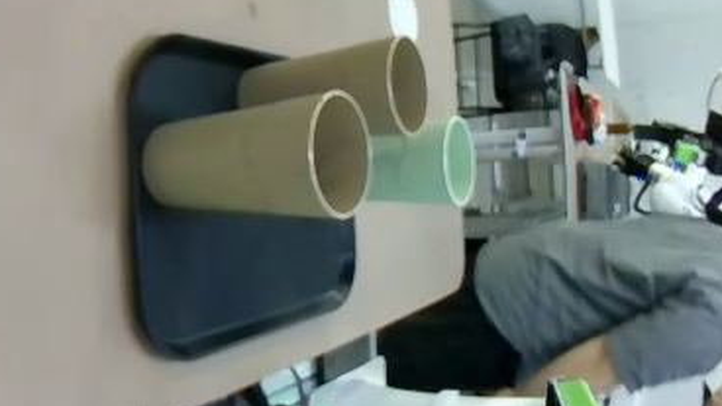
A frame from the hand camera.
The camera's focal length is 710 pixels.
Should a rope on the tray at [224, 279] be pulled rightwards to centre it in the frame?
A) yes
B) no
A) yes

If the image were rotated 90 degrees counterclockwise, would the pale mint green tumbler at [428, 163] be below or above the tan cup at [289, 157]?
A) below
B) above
B) above

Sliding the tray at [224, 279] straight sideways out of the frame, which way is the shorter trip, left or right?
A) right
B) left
B) left

